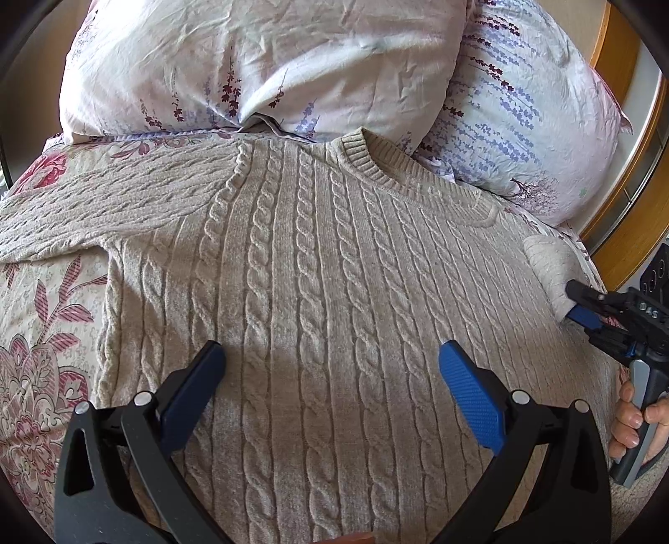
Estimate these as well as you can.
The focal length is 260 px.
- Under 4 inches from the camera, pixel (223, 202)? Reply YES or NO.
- NO
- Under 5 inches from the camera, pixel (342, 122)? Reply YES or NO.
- NO
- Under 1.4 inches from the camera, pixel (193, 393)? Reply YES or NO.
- NO
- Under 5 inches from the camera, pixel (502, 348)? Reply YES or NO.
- NO
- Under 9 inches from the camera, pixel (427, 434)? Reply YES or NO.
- YES
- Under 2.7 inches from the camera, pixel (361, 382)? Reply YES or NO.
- NO
